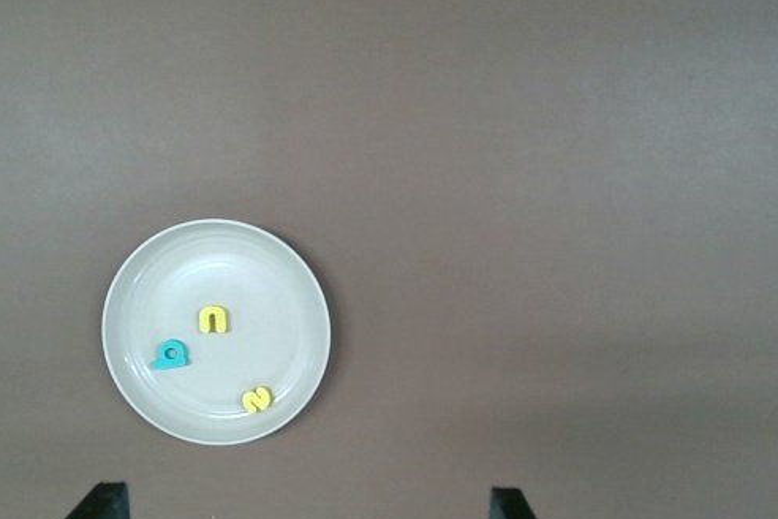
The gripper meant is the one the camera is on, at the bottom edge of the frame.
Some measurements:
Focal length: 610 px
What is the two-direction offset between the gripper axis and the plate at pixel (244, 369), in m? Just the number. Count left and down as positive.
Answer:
0.086, 0.068
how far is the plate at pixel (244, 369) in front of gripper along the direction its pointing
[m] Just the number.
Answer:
0.385
